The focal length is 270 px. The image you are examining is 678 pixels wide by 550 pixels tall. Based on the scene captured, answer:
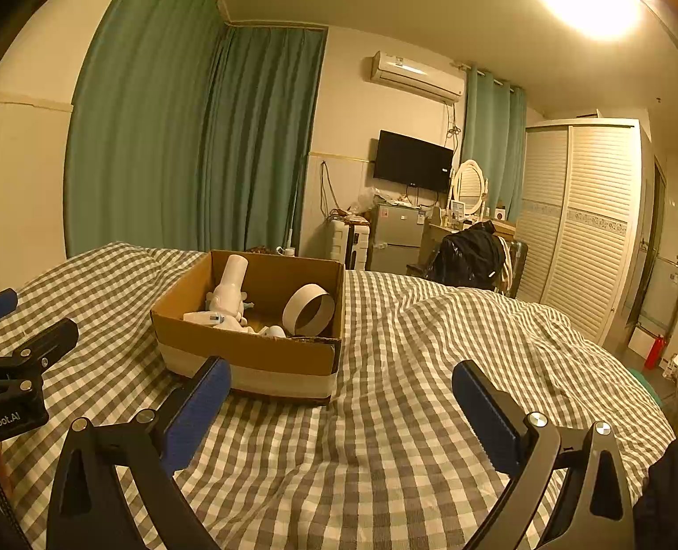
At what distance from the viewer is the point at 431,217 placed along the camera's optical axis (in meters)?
2.27

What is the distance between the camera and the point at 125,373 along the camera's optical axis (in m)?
0.22

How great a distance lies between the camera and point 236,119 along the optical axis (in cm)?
190.8

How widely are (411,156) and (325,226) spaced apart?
3.180 ft

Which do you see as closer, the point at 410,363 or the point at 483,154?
the point at 410,363

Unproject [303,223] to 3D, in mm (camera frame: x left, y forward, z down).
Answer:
(301, 2252, -434)

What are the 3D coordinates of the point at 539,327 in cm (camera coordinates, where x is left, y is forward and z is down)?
(-46.5, 50.0, 11.9)

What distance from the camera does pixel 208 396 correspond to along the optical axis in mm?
83

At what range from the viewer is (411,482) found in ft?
0.43

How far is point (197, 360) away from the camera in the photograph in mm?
261

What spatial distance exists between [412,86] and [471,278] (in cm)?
180.3

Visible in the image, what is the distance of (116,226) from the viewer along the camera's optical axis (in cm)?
90.4

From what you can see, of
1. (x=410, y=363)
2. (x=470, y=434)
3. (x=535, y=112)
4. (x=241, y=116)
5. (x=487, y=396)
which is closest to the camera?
(x=487, y=396)

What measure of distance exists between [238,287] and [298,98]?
2.20m

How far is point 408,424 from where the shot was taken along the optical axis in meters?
0.20

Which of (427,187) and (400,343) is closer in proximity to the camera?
(400,343)

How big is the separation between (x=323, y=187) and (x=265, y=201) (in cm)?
51.9

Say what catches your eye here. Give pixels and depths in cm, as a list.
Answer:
- box [250, 353]: 25.4 cm
- roll [308, 310]: 40.1 cm
- bottle [230, 287]: 35.7 cm
